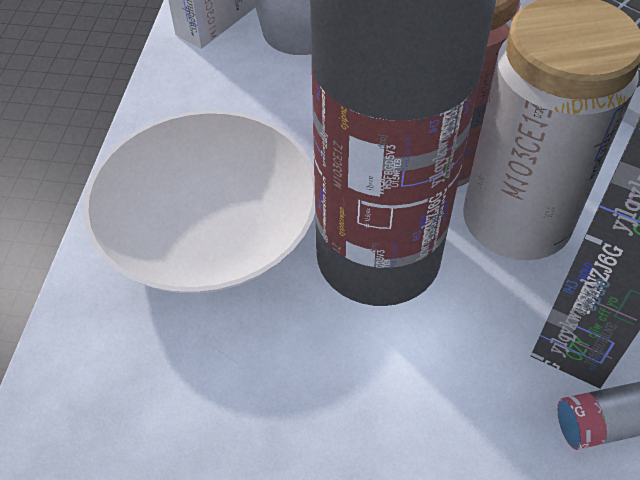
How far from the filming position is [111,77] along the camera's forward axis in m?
1.882

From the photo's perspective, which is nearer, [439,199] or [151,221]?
[439,199]

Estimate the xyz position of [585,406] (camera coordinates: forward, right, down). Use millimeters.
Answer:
(372, 131, 82)

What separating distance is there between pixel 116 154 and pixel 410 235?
0.197 m

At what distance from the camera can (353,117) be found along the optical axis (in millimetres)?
322

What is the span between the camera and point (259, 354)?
1.375 ft

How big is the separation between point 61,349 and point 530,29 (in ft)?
0.984

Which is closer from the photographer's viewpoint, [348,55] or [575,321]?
[348,55]

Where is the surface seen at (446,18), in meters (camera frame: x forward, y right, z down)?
(0.282, 0.047, -0.083)

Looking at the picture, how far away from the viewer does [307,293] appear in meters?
0.442

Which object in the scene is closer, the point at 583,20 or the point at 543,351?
the point at 583,20

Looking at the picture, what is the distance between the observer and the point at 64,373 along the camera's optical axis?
41.4 centimetres

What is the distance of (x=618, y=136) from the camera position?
0.514 meters

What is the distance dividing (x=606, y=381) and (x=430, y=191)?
150 millimetres

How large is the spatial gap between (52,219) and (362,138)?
1420mm

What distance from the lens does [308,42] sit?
0.555 m

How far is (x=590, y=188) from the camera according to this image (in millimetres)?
412
